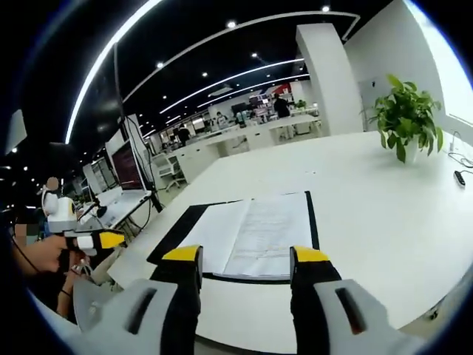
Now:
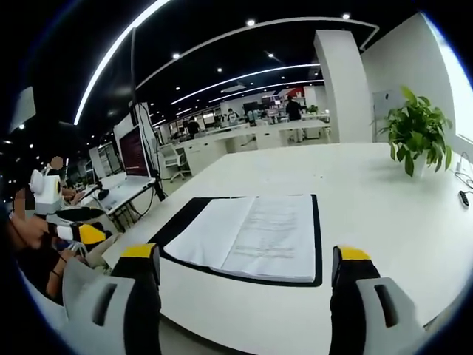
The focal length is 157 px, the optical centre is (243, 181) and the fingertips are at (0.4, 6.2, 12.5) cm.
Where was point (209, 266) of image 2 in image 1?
[211, 272]
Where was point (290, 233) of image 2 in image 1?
[287, 232]
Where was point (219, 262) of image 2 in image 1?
[221, 267]
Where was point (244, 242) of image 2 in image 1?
[244, 245]
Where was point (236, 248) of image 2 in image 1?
[236, 251]
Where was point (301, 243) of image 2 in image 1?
[299, 241]
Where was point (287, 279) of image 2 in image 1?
[288, 277]
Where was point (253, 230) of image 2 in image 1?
[251, 232]
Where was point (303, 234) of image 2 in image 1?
[300, 232]
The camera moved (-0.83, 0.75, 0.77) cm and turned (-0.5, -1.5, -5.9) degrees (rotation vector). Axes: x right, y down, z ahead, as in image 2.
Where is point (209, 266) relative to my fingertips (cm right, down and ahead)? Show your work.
In image 1: (211, 272)
Lens distortion: too large to triangulate
Depth by eye ≈ 29.3 cm
Right of the camera ≈ -7.2 cm
Down from the camera ≈ 18.2 cm
From the fingertips = (right, down, depth) − fingertips = (-7.2, 18.2, 29.3) − (0.4, 6.2, 12.5) = (-7.6, 12.0, 16.8) cm
Between the fingers? no
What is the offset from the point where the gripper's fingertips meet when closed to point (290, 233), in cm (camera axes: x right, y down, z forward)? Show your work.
In image 1: (287, 232)
Lens distortion: small
With the camera's turn undone = (287, 232) rotated by (0.5, 1.5, 5.9) degrees = (286, 235)
Disparity in x = 286 − 290 = -4 px, too small to triangulate
Depth by eye ≈ 33.5 cm
Right of the camera ≈ 10.8 cm
Down from the camera ≈ 12.0 cm
From the fingertips = (right, down, depth) − fingertips = (10.8, 12.0, 33.5) − (0.4, 6.2, 12.5) = (10.4, 5.8, 21.0) cm
Between the fingers? no
